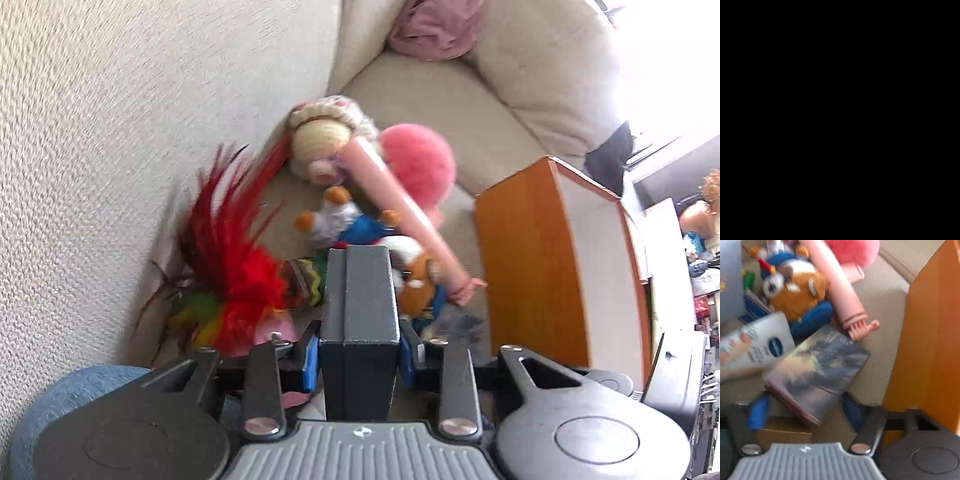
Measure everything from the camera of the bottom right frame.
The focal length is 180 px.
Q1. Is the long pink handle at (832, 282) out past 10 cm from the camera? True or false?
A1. True.

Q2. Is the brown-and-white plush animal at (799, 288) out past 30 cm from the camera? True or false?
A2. False.

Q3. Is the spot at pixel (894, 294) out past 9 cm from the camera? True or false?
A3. True.

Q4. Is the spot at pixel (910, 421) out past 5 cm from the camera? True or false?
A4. True.

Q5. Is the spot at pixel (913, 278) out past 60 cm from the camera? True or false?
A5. False.

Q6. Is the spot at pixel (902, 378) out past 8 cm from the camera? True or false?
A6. True.

